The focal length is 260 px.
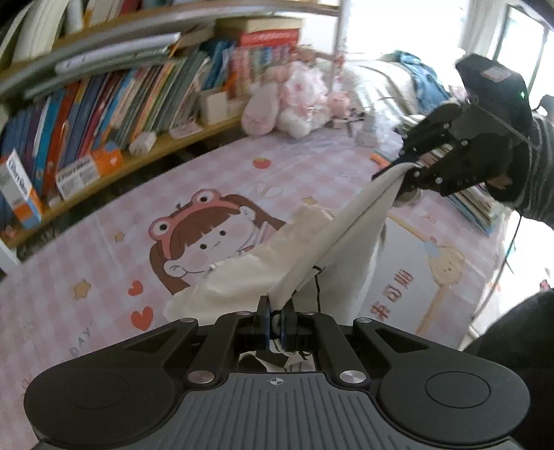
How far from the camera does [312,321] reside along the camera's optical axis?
9.8 centimetres

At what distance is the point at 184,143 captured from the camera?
1.591 feet

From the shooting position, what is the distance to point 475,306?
316 mm

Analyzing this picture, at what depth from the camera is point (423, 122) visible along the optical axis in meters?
0.236

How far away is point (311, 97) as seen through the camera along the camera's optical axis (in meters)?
0.526

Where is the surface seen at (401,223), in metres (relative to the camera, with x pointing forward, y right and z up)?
(0.419, 0.217, 0.026)

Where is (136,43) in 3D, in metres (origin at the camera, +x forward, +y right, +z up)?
(0.264, -0.214, 0.296)

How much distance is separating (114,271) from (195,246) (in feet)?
0.428

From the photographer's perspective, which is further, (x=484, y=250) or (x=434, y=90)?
(x=434, y=90)

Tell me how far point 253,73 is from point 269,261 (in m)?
0.473

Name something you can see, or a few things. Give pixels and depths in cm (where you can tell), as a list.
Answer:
- white garment (242, 277)
- desk (104, 242): 35.2 cm

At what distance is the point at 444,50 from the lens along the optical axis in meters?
1.264

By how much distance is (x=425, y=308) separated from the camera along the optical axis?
1.036 ft

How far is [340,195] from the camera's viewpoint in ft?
1.483

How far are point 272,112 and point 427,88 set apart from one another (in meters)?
1.289

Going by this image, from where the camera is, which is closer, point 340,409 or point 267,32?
point 340,409

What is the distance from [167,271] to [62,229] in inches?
11.31

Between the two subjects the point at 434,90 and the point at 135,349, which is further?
the point at 434,90
